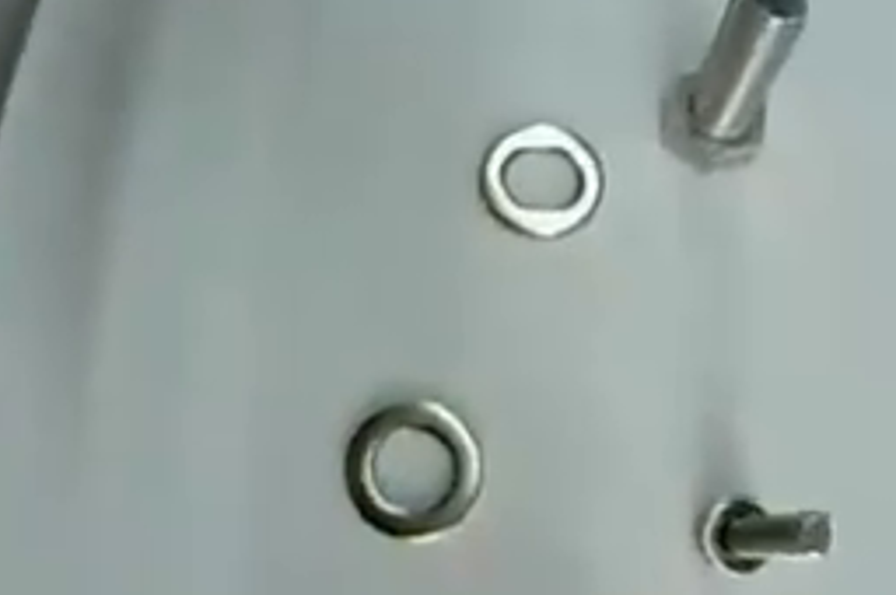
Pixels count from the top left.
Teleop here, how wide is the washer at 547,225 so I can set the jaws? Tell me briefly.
About 1.3 inches across.
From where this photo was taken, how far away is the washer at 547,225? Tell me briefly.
Looks like 8.1 inches.
